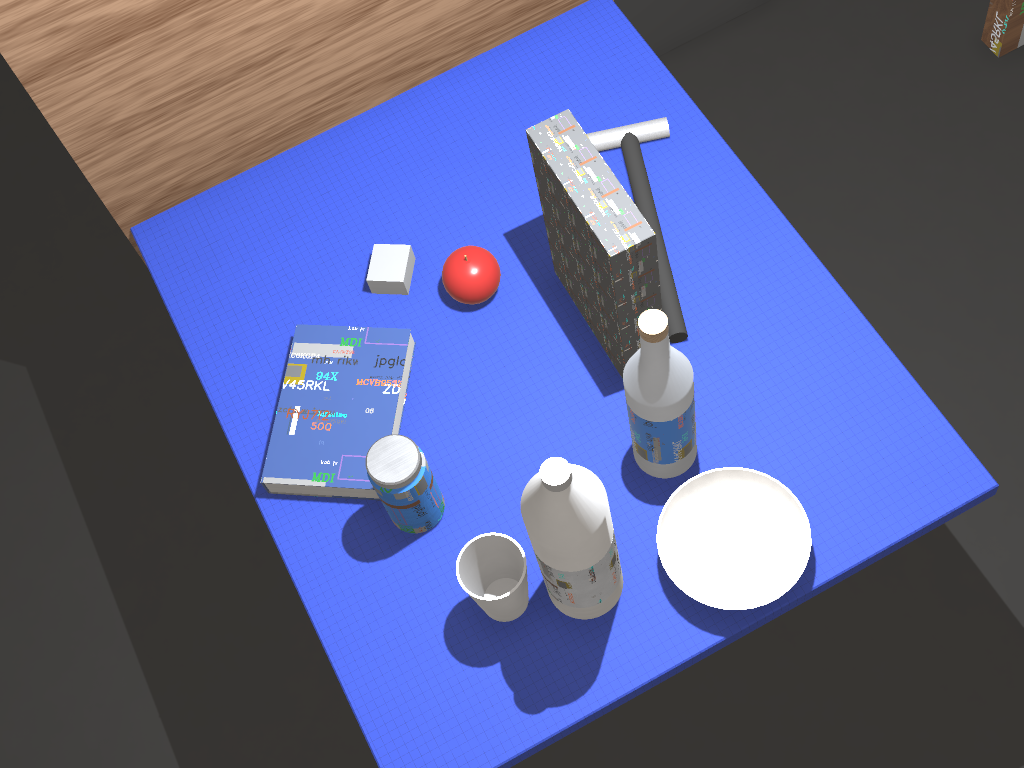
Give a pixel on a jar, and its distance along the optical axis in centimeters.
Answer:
(405,483), 150.6 centimeters

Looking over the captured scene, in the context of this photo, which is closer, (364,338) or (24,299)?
(364,338)

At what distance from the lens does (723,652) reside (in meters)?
2.158

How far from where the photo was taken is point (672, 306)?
5.560ft

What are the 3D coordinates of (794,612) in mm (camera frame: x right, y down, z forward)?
(451, 365, 2172)

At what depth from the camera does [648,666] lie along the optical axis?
151.1 cm

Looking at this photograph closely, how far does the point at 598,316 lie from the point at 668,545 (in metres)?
0.290

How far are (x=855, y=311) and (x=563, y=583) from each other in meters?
0.533

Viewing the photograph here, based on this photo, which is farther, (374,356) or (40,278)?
(40,278)

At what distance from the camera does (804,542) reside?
4.967 ft

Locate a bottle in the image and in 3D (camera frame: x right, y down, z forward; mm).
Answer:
(660, 401), at (158, 19, 1447)

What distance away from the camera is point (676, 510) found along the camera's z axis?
1.560m

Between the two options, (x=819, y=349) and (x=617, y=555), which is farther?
(x=819, y=349)

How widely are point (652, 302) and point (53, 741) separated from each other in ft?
4.401

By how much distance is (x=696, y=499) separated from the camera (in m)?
1.571

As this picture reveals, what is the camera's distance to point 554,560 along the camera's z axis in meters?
1.390

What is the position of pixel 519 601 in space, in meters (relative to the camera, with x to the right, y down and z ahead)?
(0.008, 0.241, 1.509)

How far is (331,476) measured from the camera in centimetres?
164.0

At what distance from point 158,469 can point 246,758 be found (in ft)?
1.855
